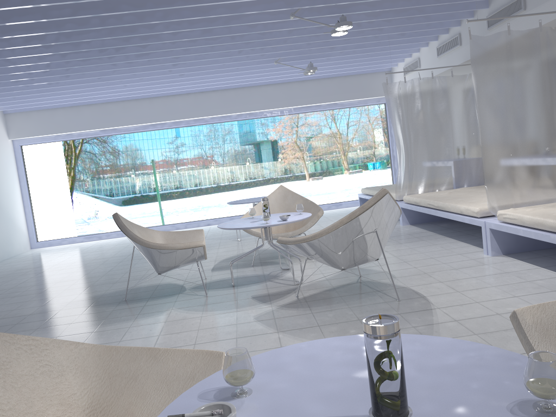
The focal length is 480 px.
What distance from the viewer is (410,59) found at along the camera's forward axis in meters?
7.96

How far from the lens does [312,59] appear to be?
742 cm

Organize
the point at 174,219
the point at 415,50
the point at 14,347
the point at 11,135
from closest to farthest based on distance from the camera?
the point at 14,347, the point at 415,50, the point at 11,135, the point at 174,219

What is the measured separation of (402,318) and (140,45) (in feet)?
14.2

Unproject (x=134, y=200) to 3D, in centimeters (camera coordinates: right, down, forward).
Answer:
(-313, -18, 1053)

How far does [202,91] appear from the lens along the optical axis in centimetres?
869

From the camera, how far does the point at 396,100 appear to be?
6.18 meters

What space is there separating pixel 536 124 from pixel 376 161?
6811mm

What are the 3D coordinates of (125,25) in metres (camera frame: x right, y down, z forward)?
(-1.43, -1.72, 4.52)

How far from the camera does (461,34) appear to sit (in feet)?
20.2

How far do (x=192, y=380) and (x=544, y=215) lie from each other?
303cm

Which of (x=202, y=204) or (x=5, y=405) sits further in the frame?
(x=202, y=204)

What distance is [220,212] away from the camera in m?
10.7

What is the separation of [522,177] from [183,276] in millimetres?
3255

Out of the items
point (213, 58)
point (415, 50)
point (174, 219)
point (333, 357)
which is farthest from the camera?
point (174, 219)

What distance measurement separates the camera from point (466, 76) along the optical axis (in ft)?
20.6

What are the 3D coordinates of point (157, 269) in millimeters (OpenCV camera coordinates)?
(-987, 497, 3950)

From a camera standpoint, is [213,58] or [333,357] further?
[213,58]

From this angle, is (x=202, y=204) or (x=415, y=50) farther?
(x=202, y=204)

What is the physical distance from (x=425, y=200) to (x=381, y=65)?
3991mm

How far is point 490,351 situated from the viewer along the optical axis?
1064mm

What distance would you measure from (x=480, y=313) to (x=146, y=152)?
8.85 metres

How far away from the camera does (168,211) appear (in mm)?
10604
